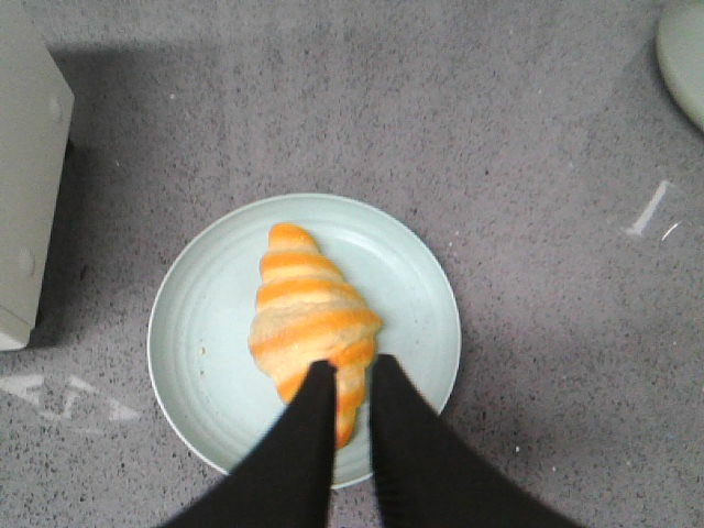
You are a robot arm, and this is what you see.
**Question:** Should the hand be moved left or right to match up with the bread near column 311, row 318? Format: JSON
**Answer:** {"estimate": "left"}

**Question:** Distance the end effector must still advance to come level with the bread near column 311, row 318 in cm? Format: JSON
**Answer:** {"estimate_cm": 19.3}

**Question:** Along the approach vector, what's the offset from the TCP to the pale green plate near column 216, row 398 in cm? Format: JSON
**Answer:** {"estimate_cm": 19.7}

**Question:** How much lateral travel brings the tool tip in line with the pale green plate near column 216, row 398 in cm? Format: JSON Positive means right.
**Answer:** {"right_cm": -8.9}

